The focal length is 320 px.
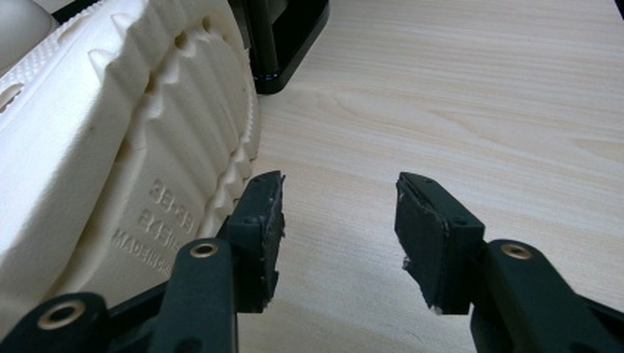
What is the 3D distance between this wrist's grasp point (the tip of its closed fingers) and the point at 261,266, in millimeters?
46

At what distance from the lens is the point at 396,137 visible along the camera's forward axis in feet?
0.681

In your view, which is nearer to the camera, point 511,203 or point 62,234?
point 62,234

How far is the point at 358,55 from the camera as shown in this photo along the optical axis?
270mm

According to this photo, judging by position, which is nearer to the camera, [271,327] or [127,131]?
[127,131]

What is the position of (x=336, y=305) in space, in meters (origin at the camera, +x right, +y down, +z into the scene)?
(0.011, 0.059, 0.146)

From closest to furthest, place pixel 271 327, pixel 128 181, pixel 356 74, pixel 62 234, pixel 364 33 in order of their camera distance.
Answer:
pixel 62 234 < pixel 128 181 < pixel 271 327 < pixel 356 74 < pixel 364 33

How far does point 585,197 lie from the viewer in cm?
17.2

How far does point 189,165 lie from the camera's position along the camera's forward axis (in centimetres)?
13.1

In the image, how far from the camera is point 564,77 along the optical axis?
235 millimetres

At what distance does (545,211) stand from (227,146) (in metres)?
0.171

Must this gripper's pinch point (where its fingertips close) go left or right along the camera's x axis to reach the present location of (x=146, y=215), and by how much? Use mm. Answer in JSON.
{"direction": "left", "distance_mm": 65}

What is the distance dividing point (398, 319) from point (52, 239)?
12.8 centimetres

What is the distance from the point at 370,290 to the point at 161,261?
0.091m

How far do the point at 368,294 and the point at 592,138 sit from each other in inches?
6.86

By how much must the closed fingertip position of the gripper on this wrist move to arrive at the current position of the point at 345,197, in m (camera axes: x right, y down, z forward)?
(0.010, 0.006, 0.069)

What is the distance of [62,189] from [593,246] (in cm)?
21.5

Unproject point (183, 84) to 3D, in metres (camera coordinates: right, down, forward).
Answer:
(-0.049, -0.035, 0.123)

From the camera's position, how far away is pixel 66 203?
78 millimetres

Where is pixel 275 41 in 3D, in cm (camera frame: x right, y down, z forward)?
(-3.0, -11.3, 26.7)

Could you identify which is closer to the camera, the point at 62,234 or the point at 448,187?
the point at 62,234

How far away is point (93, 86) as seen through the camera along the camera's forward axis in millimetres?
84

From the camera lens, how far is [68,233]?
0.080 m

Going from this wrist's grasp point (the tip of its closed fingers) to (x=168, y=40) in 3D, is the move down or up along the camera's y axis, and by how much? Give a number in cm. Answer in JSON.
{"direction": "up", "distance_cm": 5.5}

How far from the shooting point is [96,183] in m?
0.086

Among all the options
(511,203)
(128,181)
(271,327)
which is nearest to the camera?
(128,181)

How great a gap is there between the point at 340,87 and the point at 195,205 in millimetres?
152
